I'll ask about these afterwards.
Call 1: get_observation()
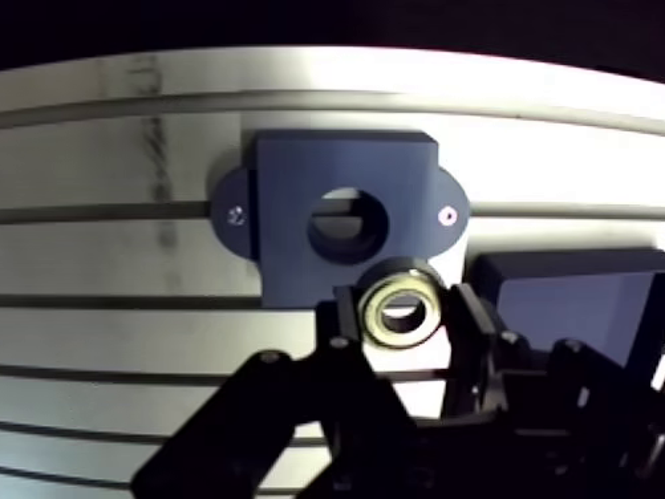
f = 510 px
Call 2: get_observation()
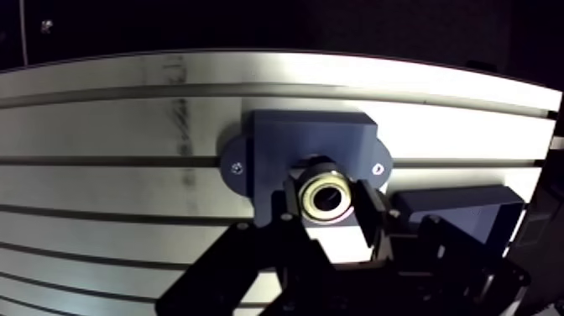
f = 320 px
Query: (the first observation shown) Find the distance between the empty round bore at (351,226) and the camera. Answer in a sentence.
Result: I'd estimate 0.241 meters.
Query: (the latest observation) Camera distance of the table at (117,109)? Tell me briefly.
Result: Somewhere near 0.199 meters.
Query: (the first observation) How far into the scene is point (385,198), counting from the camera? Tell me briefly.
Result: Roughly 0.211 meters.
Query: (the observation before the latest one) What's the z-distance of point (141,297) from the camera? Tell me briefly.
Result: Somewhere near 0.254 meters.
